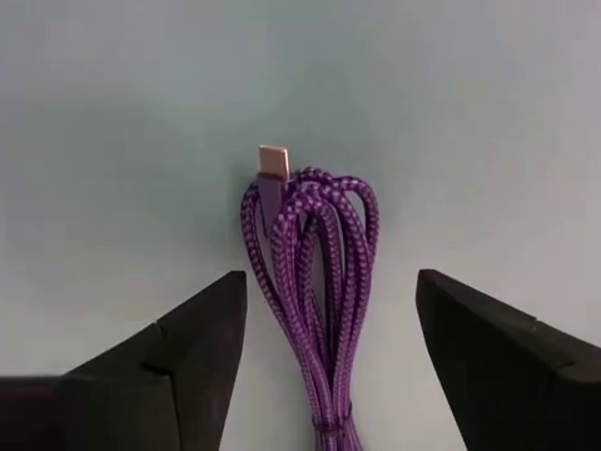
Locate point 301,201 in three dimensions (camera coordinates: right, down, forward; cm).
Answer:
(0.0, -0.7, 10.9)

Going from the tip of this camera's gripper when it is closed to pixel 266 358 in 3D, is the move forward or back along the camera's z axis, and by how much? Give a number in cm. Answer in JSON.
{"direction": "forward", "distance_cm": 4.5}

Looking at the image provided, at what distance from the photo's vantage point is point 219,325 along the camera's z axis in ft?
0.261

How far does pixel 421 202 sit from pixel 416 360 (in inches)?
2.77

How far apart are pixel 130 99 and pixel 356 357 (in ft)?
0.391

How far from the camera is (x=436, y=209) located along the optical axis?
0.132m

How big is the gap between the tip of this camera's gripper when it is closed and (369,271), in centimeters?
1.7

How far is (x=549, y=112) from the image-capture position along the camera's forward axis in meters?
0.121

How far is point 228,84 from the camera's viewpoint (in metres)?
0.107

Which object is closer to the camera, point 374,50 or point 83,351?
point 374,50

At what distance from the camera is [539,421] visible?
63mm

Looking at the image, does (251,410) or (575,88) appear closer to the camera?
(575,88)

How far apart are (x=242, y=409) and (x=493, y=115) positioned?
141mm

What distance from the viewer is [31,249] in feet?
0.398

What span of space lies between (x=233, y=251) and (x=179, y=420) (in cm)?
7.3

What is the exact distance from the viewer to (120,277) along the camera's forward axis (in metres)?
0.129

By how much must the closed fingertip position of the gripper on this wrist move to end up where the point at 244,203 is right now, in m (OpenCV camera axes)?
(-0.027, -0.024, 0.009)

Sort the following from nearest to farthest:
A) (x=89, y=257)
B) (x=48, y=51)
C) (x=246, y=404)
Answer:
(x=48, y=51) < (x=89, y=257) < (x=246, y=404)

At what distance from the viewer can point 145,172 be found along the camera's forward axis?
0.377 feet

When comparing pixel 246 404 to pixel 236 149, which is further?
pixel 246 404

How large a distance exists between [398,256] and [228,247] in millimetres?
57

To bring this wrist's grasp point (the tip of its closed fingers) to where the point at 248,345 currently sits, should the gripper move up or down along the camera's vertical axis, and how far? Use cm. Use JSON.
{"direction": "down", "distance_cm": 2.7}

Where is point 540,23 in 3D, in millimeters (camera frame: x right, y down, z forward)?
(66, -55, 109)

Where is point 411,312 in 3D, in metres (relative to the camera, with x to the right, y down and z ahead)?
(0.041, 0.032, 0.151)

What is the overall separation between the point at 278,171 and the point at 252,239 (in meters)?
0.023

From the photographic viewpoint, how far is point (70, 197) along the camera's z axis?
0.115m

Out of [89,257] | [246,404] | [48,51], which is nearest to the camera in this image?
[48,51]
